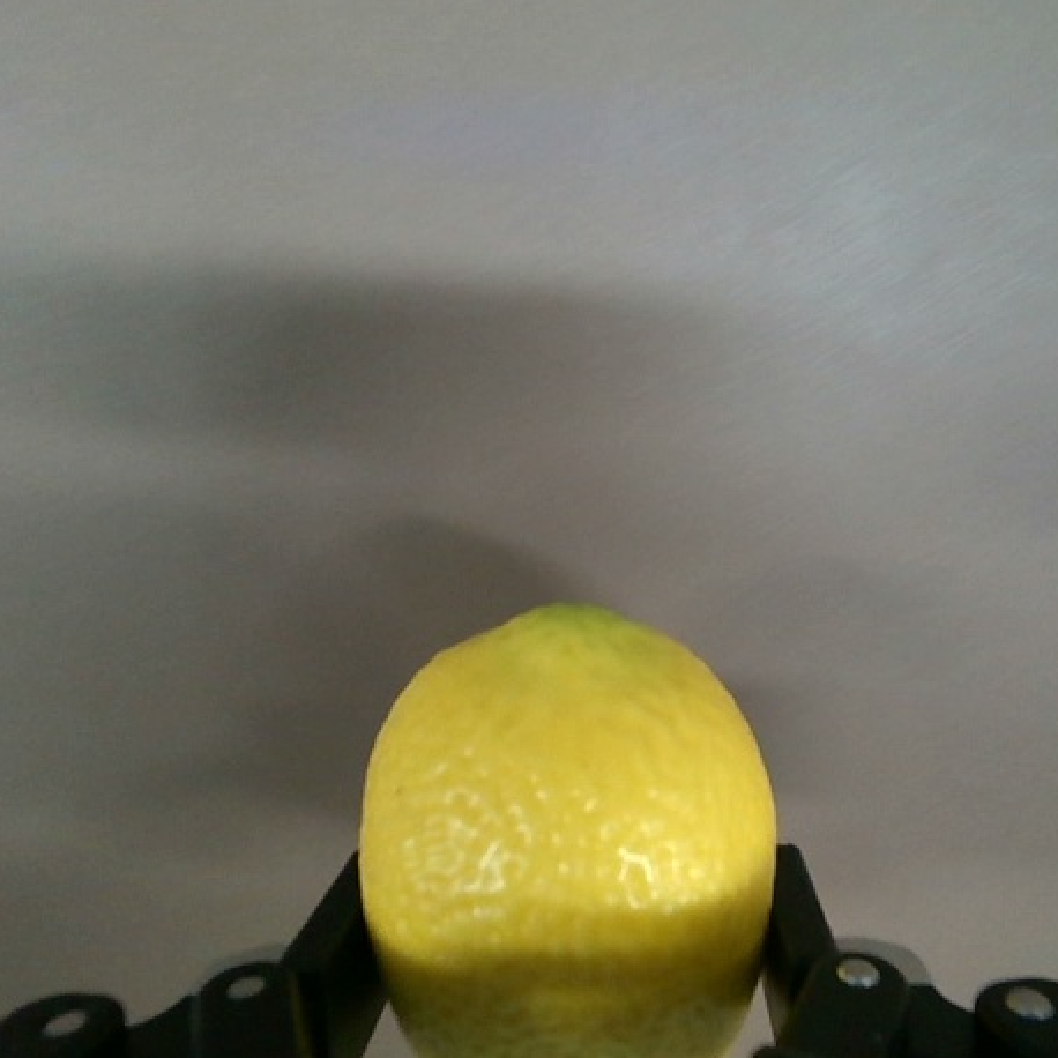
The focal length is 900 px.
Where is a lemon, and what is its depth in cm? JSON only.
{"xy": [567, 842], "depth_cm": 11.8}
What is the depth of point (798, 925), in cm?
12.8
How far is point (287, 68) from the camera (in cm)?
16.9
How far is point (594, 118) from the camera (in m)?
0.173
